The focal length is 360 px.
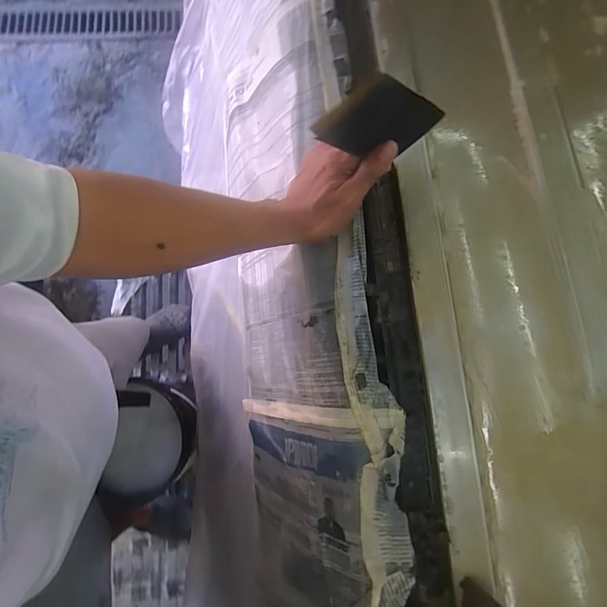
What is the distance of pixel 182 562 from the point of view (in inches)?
45.13

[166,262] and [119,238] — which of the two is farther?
[166,262]

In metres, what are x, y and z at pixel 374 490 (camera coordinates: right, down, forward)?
(0.067, 0.177, 0.339)

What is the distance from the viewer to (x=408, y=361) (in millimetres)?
374

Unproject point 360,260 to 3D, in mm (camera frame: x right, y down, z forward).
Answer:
(58, -43, 365)

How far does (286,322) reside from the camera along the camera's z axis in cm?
44.0

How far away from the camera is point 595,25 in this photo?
16.96 inches

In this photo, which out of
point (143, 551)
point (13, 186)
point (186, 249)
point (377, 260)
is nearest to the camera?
point (13, 186)

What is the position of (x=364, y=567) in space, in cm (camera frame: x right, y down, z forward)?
(5.7, 24.5, 33.3)

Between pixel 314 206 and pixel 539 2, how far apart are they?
40.2 cm

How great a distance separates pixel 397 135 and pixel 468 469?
0.32 meters

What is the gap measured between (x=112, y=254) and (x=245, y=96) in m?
0.35

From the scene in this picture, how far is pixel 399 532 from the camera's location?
335 millimetres

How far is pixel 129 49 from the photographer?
2117mm

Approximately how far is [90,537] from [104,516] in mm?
47

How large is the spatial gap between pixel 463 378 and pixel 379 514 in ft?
0.50

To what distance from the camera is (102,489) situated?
84.4 cm

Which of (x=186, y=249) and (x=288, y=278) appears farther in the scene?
(x=288, y=278)

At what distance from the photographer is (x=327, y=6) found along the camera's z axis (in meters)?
0.43

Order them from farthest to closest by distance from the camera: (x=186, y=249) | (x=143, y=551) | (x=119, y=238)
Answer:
(x=143, y=551)
(x=186, y=249)
(x=119, y=238)

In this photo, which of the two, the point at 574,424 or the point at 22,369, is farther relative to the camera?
the point at 574,424

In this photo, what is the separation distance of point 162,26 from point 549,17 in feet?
7.82

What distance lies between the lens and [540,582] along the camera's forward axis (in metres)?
0.32
